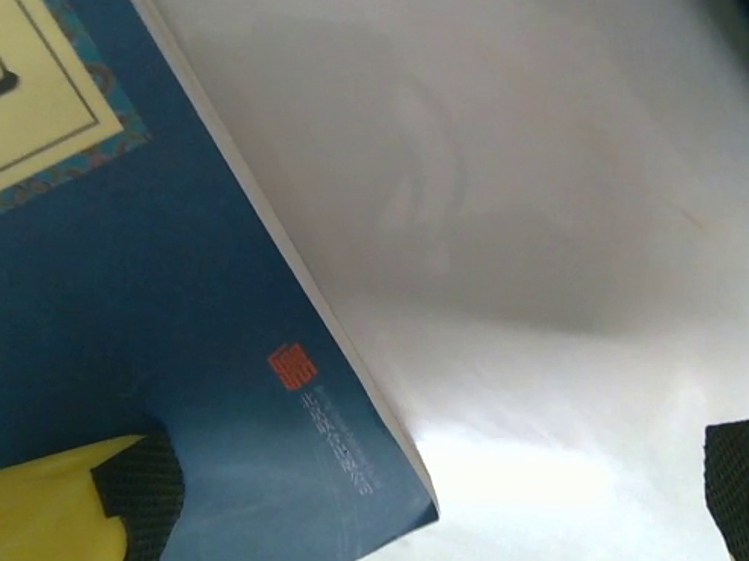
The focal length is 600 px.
* **jaw tips to the cover at (125,297) forward along the tool axis (centimeters):** 0.5
* **end effector lateral offset to the cover at (125,297) (centimeters; positive means right):** -4.6
